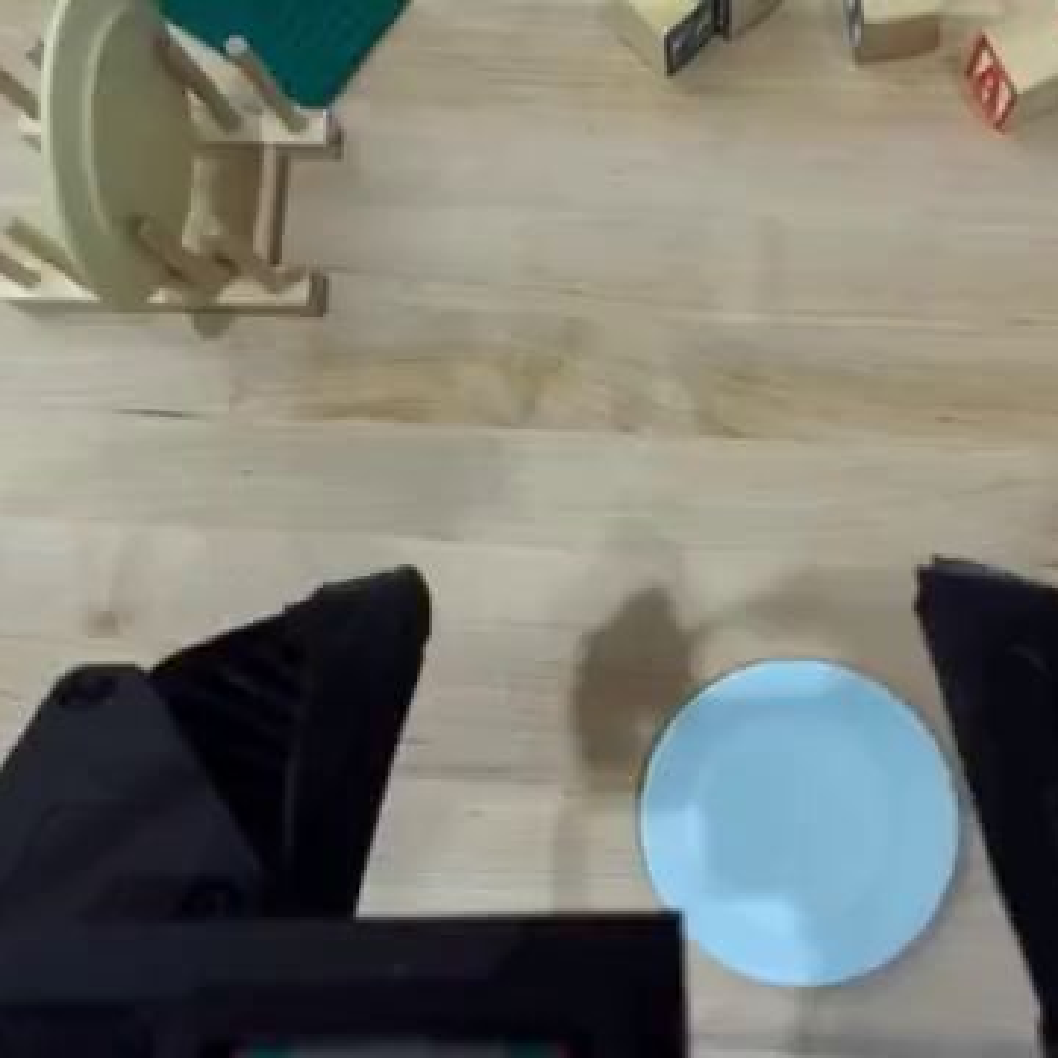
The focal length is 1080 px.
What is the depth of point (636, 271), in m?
0.431
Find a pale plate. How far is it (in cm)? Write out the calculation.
Position in the image: (806, 818)
Opposite edges: (800, 662), (800, 985)
Size in the image = 985 − 662 = 323 px
Physical size ≈ 11.4 cm
Depth = focal length × physical size / size in the image = 1080 × 11.4 / 323 = 38.1 cm
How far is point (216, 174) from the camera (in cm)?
43.4
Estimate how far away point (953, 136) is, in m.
0.434
